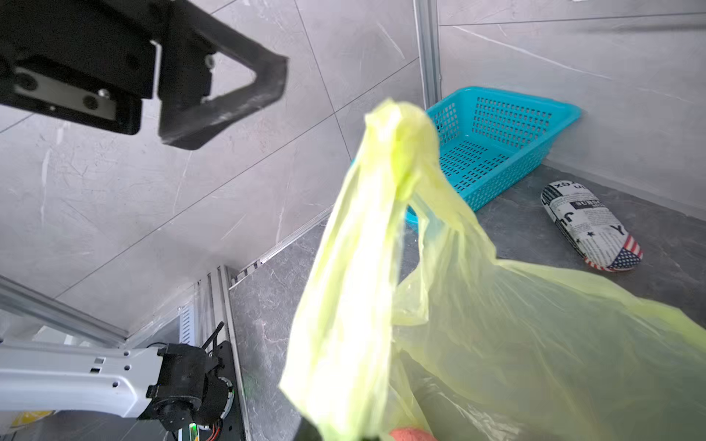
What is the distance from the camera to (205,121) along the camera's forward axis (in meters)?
0.11

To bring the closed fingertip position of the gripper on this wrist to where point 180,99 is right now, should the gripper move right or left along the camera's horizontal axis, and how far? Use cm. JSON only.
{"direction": "left", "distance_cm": 7.4}

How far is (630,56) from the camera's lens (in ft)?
1.14

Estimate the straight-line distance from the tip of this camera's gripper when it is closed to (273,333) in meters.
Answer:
0.43

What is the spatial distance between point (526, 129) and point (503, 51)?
0.15m

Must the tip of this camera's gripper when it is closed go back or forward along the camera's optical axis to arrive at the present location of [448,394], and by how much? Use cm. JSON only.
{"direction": "back", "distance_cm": 2.5}

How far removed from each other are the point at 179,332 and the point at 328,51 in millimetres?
669

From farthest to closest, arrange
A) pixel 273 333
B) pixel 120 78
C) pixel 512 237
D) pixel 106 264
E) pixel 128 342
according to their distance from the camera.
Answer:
pixel 128 342 → pixel 106 264 → pixel 273 333 → pixel 512 237 → pixel 120 78

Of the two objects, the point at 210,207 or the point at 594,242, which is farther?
the point at 210,207

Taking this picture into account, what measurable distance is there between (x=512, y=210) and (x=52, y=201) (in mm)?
837

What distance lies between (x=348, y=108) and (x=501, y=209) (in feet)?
1.31

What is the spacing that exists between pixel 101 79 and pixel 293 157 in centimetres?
50.8

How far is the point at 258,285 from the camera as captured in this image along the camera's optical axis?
56.8 cm

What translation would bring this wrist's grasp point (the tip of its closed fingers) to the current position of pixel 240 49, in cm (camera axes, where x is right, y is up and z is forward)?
(-4.1, 11.6, 0.6)

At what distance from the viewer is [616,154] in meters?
0.41

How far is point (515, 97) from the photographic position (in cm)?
49.7

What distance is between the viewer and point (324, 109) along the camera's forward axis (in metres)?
0.59

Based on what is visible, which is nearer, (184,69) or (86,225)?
(184,69)

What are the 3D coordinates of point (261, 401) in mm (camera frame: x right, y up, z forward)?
(-128, -276, 403)

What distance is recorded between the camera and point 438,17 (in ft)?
1.88

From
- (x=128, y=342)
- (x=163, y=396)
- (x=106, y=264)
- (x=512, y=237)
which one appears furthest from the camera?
(x=128, y=342)

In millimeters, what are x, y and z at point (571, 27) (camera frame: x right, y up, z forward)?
(362, 282, 385)

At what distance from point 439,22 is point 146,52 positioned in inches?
26.28

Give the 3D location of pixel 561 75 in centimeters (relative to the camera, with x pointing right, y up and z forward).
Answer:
(38.3, 23.4, 42.7)

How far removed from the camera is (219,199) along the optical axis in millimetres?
574

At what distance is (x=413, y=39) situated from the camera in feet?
1.98

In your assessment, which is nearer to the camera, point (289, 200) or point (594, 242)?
point (594, 242)
